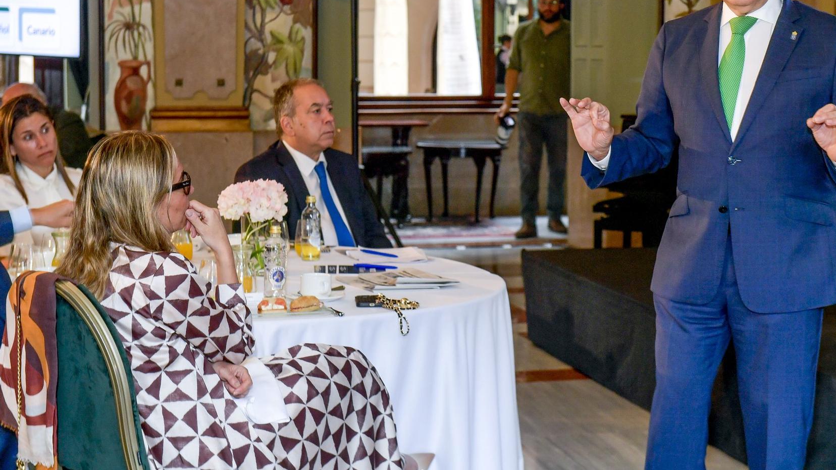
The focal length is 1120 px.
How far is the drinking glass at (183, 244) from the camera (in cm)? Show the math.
Edge pixels: (181, 229), (191, 260)
True size ≈ 9.3 cm
Apparent size = √((191 − 181)² + (260 − 229)²) = 33 px
Depth = focal length × true size / apparent size = 1120 × 9.3 / 33 = 315.6 cm
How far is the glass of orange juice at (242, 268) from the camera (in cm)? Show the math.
Edge pixels: (240, 244), (248, 292)
True size ≈ 13.0 cm
Apparent size = √((248 − 240)² + (292 − 244)²) = 49 px
Depth = focal length × true size / apparent size = 1120 × 13.0 / 49 = 297.1 cm
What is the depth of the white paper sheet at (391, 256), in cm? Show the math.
Edge pixels: (347, 255), (426, 255)
True size ≈ 24.8 cm
Apparent size = 426 − 347 = 79 px
Depth = focal length × true size / apparent size = 1120 × 24.8 / 79 = 351.6 cm
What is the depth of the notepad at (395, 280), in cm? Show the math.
Edge pixels: (346, 282), (456, 279)
True size ≈ 29.8 cm
Apparent size = √((456 − 346)² + (282 − 279)²) = 110 px
Depth = focal length × true size / apparent size = 1120 × 29.8 / 110 = 303.4 cm
